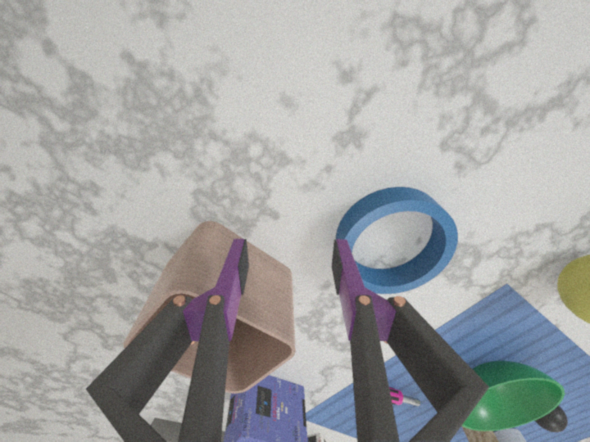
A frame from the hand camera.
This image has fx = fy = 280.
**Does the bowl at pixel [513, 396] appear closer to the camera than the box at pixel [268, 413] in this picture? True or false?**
False

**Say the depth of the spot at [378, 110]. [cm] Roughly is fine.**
19 centimetres

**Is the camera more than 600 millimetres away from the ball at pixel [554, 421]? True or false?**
False

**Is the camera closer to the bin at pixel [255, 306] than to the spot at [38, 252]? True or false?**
True

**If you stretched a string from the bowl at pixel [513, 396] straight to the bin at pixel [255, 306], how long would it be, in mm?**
401 millimetres

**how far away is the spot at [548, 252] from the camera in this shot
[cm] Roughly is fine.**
26 centimetres

